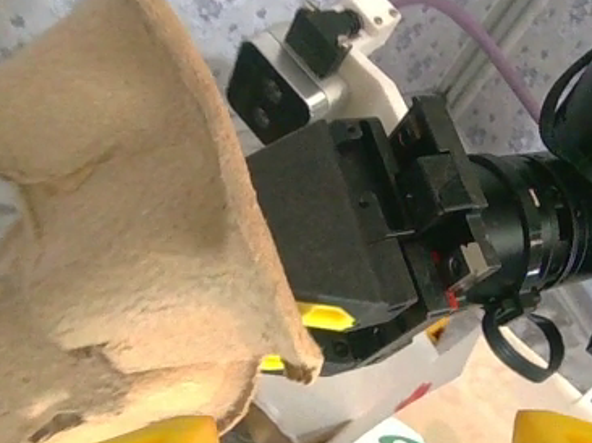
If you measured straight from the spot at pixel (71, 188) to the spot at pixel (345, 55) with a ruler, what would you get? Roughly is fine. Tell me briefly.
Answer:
13 centimeters
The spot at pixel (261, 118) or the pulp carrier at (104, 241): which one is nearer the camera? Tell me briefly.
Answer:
the pulp carrier at (104, 241)
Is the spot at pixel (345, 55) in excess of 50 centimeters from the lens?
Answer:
no
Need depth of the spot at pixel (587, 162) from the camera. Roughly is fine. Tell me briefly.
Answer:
It's 21 centimeters away.
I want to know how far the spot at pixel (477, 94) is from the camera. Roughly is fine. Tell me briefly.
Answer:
Somewhere near 94 centimeters.
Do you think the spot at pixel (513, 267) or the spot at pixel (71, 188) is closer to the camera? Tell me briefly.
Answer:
The spot at pixel (71, 188), by the look of it.
